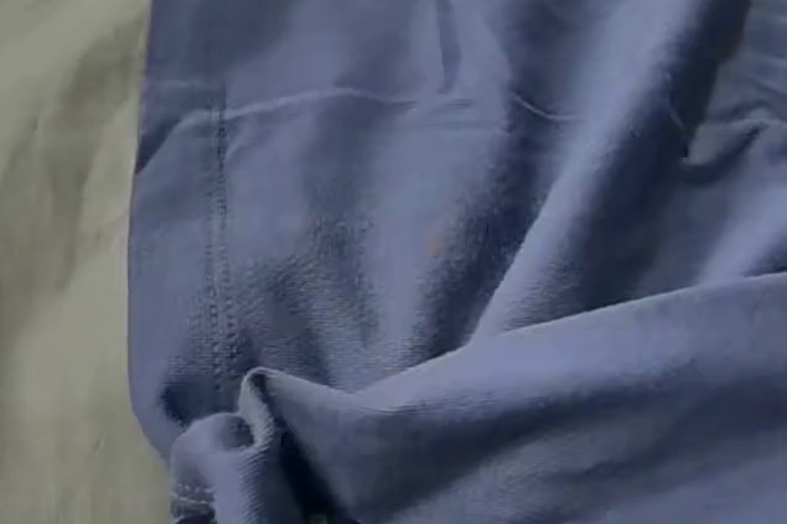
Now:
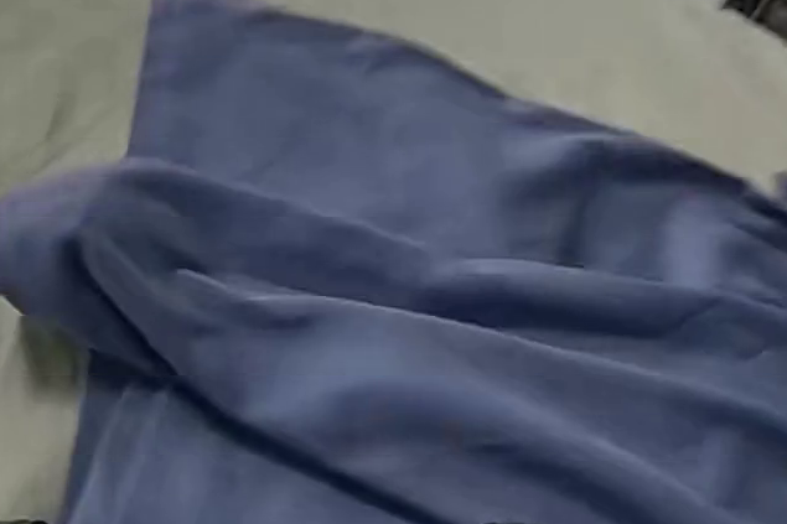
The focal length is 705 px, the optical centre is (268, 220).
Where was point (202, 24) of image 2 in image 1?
out of view
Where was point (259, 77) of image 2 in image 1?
out of view
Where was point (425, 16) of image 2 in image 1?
out of view
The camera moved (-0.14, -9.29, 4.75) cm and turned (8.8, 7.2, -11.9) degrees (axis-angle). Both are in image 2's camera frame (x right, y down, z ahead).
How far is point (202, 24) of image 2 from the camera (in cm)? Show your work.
Match in image 1: out of view, so can't triangulate
Depth ≈ 29.3 cm
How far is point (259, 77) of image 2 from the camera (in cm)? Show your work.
Match in image 1: out of view, so can't triangulate
Depth ≈ 27.4 cm
